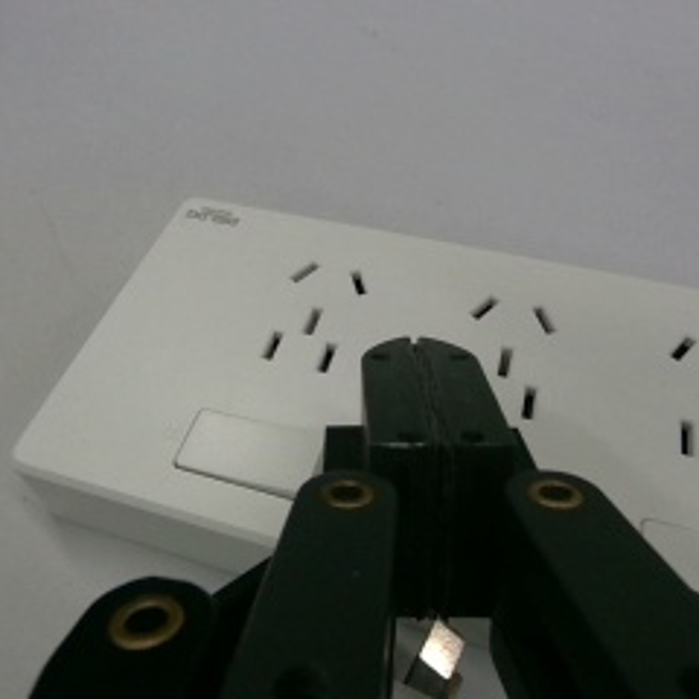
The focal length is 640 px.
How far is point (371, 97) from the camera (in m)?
0.24
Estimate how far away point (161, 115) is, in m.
0.24
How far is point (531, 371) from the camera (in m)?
0.14
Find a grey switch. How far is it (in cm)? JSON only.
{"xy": [240, 444], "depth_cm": 12.6}
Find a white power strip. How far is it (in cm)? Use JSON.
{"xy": [618, 423], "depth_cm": 12.7}
